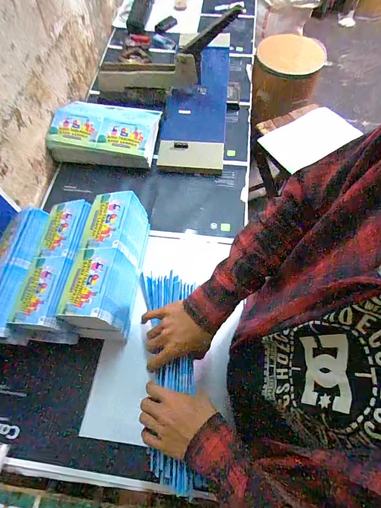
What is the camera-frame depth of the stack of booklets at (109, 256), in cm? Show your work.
Edge pixels: (120, 191), (89, 337)
Real size across the line of sight ≈ 35.8 cm
Size in pixels = √((120 - 89)² + (337 - 191)²) = 149 px
Focal length ≈ 280 px
Distance from the camera = focal length · real size / size in pixels = 280 · 35.8 / 149 = 67.3 cm
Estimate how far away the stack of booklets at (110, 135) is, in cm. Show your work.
Edge pixels: (47, 130), (155, 143)
Real size across the line of sight ≈ 34.7 cm
Size in pixels = √((155 - 47)² + (143 - 130)²) = 109 px
Distance from the camera = focal length · real size / size in pixels = 280 · 34.7 / 109 = 89.1 cm
